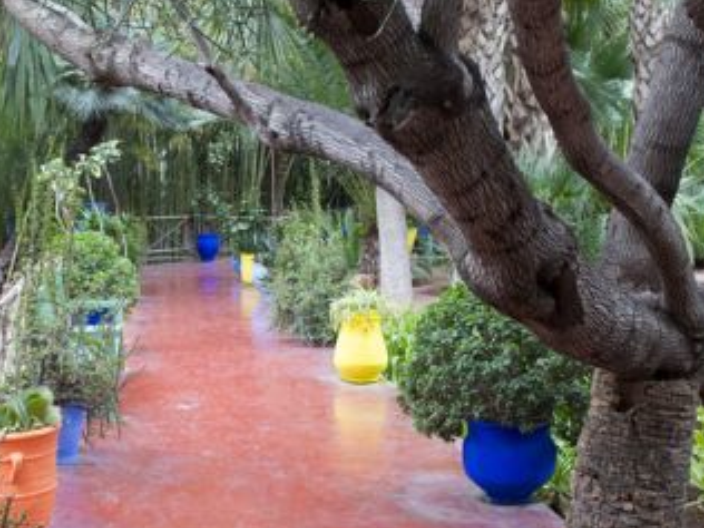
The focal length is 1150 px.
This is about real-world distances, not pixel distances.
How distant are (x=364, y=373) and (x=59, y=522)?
3.56m

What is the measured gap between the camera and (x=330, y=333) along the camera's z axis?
396 inches

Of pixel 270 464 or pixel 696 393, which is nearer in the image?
pixel 696 393

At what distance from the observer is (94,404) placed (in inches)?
251

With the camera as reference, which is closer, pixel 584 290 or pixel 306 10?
pixel 306 10

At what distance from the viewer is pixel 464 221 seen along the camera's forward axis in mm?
2599

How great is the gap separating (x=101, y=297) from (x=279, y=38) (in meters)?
4.50

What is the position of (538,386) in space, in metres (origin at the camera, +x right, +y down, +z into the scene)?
(0.78, 0.52, 5.02)

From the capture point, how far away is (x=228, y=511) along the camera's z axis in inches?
210

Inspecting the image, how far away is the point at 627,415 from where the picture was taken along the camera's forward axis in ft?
12.4

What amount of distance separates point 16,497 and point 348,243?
8.61 metres

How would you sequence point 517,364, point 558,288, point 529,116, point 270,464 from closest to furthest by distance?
point 558,288 → point 517,364 → point 270,464 → point 529,116

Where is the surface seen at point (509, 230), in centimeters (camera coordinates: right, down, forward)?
(35, -8, 266)

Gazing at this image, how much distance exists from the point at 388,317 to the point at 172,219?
1081 centimetres

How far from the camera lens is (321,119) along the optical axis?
3552 mm

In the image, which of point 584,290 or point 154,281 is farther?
point 154,281

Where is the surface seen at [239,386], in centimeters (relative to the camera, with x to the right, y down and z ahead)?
(-83, 90, 837)

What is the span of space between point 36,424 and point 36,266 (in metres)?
1.37

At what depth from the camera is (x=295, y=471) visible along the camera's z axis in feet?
19.9

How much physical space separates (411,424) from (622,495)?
3.44 m

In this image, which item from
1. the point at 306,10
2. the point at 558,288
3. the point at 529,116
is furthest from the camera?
the point at 529,116

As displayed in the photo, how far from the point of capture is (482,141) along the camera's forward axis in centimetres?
241

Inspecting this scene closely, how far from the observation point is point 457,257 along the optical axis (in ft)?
10.1
